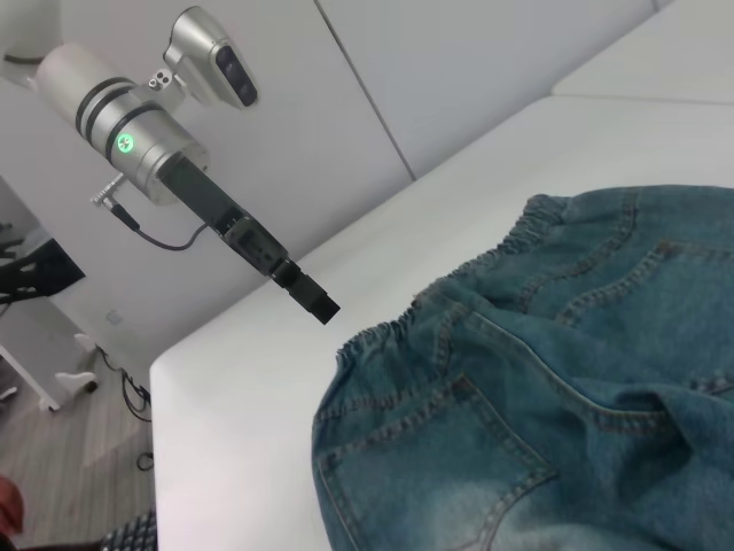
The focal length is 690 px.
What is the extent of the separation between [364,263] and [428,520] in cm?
39.6

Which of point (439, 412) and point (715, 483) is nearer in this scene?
point (715, 483)

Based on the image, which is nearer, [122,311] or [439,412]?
[439,412]

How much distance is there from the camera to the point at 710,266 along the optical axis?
1.403ft

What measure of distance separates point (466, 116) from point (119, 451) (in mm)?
1675

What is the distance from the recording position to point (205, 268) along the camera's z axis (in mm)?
830

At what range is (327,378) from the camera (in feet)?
1.884

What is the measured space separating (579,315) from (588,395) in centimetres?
11.6

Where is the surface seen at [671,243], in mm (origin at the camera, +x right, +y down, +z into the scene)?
(196, -22, 463)

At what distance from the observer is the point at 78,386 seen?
271.0 cm

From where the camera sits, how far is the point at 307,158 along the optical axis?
2.687 ft

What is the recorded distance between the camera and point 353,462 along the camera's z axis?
43.4 cm

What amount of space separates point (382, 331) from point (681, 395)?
26.9cm

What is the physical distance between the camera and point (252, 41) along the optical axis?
748 millimetres

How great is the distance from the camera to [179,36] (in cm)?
69.5

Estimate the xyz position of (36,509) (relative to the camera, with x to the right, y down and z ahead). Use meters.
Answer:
(-1.005, 0.689, 2.081)

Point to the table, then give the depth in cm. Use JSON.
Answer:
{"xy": [254, 389], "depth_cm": 62.7}

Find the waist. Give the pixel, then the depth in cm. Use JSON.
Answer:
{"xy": [459, 293], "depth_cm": 52.0}

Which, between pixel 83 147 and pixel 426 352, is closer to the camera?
pixel 426 352
